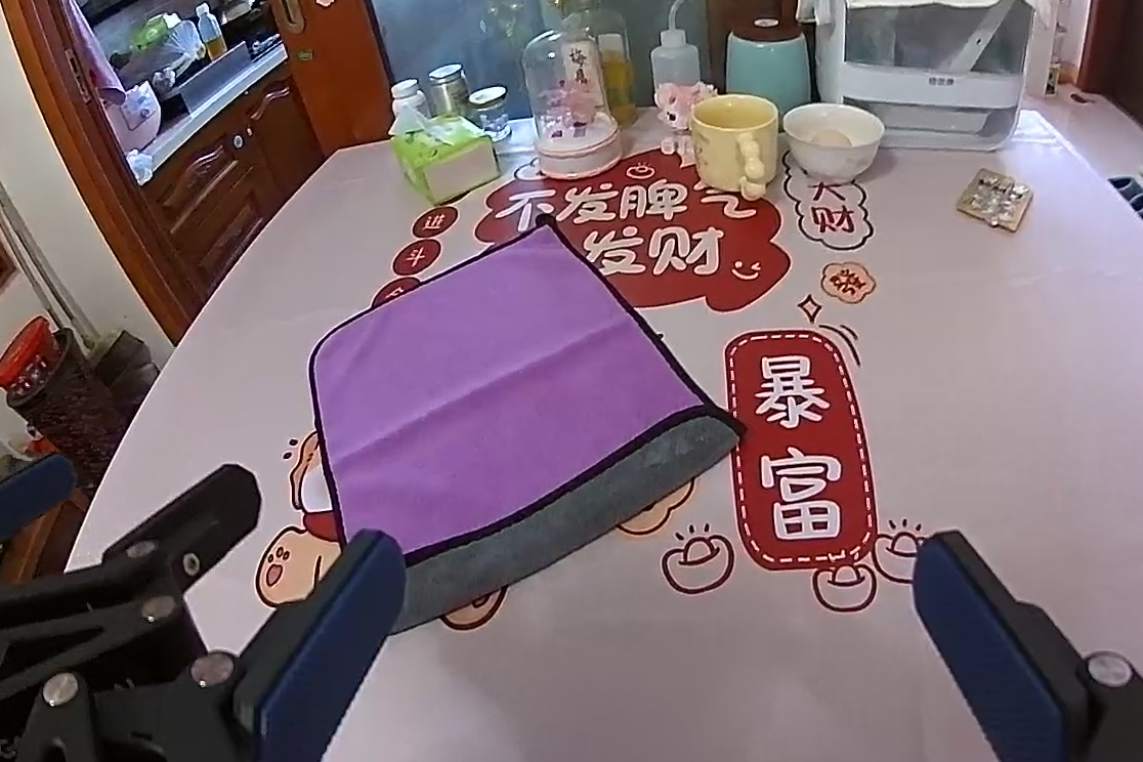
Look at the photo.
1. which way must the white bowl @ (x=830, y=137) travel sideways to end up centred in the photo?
left
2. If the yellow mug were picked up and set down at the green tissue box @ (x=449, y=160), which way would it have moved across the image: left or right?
left
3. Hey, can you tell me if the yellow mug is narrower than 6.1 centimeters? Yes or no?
No
